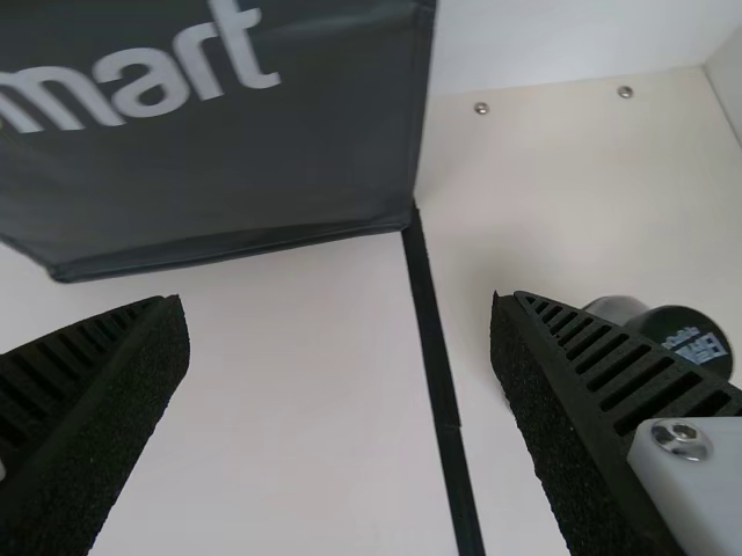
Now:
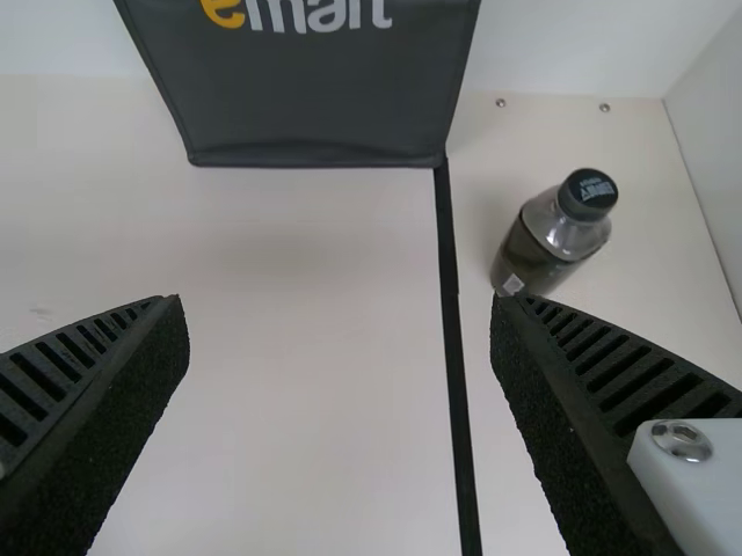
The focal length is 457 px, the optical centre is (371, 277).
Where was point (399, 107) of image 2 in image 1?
[331, 176]
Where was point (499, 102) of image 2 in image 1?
[478, 108]
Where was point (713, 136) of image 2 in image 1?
out of view
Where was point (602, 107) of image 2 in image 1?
[622, 91]
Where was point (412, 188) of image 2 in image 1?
[373, 260]
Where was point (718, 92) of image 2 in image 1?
out of view
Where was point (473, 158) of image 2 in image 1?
[454, 202]
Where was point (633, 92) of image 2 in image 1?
[662, 62]
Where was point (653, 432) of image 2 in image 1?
on the gripper
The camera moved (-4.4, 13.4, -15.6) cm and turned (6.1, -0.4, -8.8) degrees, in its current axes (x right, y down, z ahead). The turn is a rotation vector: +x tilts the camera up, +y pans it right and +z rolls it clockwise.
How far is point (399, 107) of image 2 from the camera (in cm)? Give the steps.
Match in image 1: (331, 176)
Lens distortion: small
With the camera's turn undone = (331, 176) rotated by (-6.1, 0.4, 8.8) degrees = (347, 221)
Disparity in y = 221 - 107 = 114 px
Pixels from centre = 221 - 277 = -56 px
Depth = (focal length * move down - pixels from centre * move ahead) / disparity = (457 * 13.4 - (-56) * (-15.6)) / 114 = (6123.8 - 873.6) / 114 = 5250.2 / 114 = 46.1 cm
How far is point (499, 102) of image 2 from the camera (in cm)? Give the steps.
Match in image 1: (478, 108)
Lens distortion: small
With the camera's turn undone = (478, 108) rotated by (-6.1, 0.4, 8.8) degrees = (498, 179)
Disparity in y = 179 - 102 = 77 px
Pixels from centre = 179 - 277 = -98 px
Depth = (focal length * move down - pixels from centre * move ahead) / disparity = (457 * 13.4 - (-98) * (-15.6)) / 77 = (6123.8 - 1528.8) / 77 = 4595 / 77 = 59.7 cm
